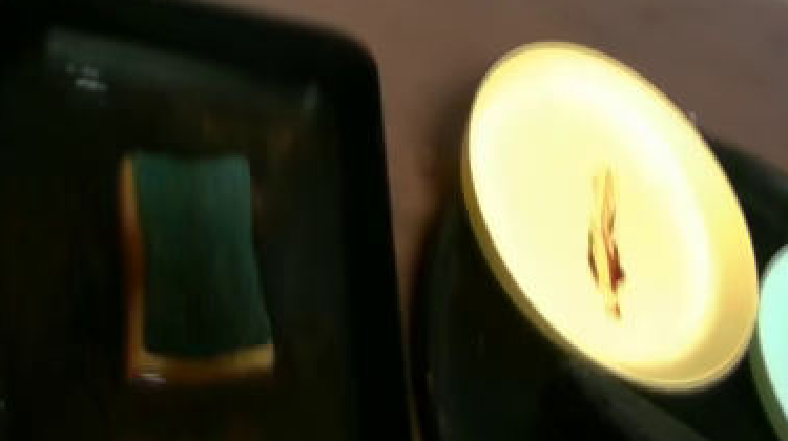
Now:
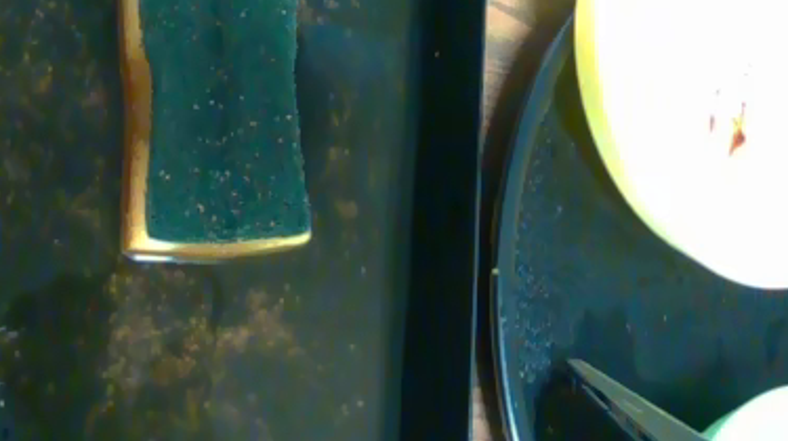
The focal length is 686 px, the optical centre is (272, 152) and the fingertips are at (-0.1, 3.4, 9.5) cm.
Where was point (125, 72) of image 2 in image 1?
[123, 241]
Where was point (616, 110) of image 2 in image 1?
[506, 250]
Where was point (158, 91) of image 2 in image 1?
[150, 248]
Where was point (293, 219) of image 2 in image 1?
[257, 336]
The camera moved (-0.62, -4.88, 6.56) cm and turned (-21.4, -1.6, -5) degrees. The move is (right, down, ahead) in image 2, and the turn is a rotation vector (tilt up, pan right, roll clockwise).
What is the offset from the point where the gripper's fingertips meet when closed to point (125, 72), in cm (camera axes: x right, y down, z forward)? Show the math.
In image 1: (123, 241)
Lens distortion: small
Without the rotation = (123, 241) rotated by (21.4, 1.6, 5) degrees = (144, -32)
Shift in y = -32 − 72 = -104 px
Pixels from centre = -32 − 152 = -184 px
Depth = (focal length × move down − pixels from centre × move ahead) / shift = (686 × (-4.88) − (-184) × 6.56) / (-104) = (-3347.68 − (-1207.04)) / (-104) = -2140.64 / (-104) = 20.6 cm
Right of the camera = (x − centre x) × depth / focal length = (125 − 272) × 20.6 / 686 = -4.4 cm
Down from the camera = (y − centre y) × depth / focal length = (72 − 152) × 20.6 / 686 = -2.4 cm
Offset = (right, down, depth) − fingertips = (-4.4, -2.4, 20.6) − (-0.1, 3.4, 9.5) = (-4.3, -5.8, 11.1) cm
Between the fingers? no
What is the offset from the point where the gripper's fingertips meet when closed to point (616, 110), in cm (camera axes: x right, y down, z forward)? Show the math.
In image 1: (506, 250)
Lens distortion: small
Without the rotation = (506, 250) rotated by (21.4, 1.6, 5) degrees = (532, 12)
Shift in y = 12 − 110 = -98 px
Pixels from centre = 12 − 152 = -140 px
Depth = (focal length × move down − pixels from centre × move ahead) / shift = (686 × (-4.88) − (-140) × 6.56) / (-98) = (-3347.68 − (-918.4)) / (-98) = -2429.28 / (-98) = 24.8 cm
Right of the camera = (x − centre x) × depth / focal length = (616 − 272) × 24.8 / 686 = 12.4 cm
Down from the camera = (y − centre y) × depth / focal length = (110 − 152) × 24.8 / 686 = -1.5 cm
Offset = (right, down, depth) − fingertips = (12.4, -1.5, 24.8) − (-0.1, 3.4, 9.5) = (12.5, -4.9, 15.3) cm
Between the fingers? no
